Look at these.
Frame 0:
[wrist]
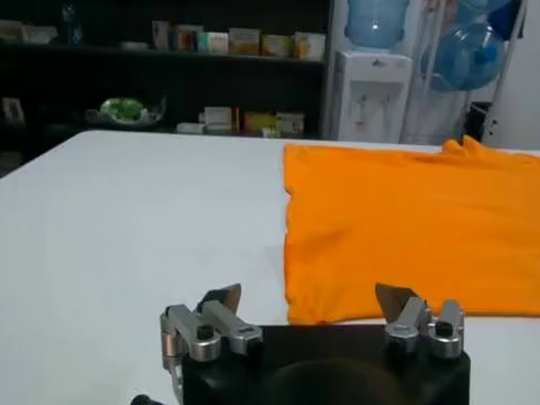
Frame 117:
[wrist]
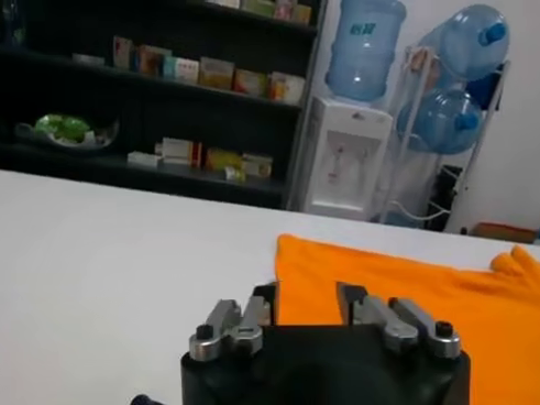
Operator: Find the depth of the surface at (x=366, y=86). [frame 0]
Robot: Looking through the camera, the surface at (x=366, y=86) is about 1.58 metres away.
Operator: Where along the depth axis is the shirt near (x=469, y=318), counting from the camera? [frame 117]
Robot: The shirt near (x=469, y=318) appears at a camera distance of 0.38 metres.
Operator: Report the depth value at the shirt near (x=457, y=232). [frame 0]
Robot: The estimated depth of the shirt near (x=457, y=232) from the camera is 0.42 metres.
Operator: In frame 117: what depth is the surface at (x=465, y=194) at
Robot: The distance from the camera to the surface at (x=465, y=194) is 2.01 metres.
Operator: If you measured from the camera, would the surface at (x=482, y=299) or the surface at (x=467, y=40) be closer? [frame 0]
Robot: Comparing how far the surface at (x=482, y=299) and the surface at (x=467, y=40) are from the camera, the nearer is the surface at (x=482, y=299).
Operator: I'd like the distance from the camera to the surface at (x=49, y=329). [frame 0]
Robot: The distance from the camera to the surface at (x=49, y=329) comes out to 0.30 metres.
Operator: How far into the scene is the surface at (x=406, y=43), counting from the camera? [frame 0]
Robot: The estimated depth of the surface at (x=406, y=43) from the camera is 1.80 metres.
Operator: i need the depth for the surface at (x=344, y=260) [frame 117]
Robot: The surface at (x=344, y=260) is at a depth of 0.45 metres.
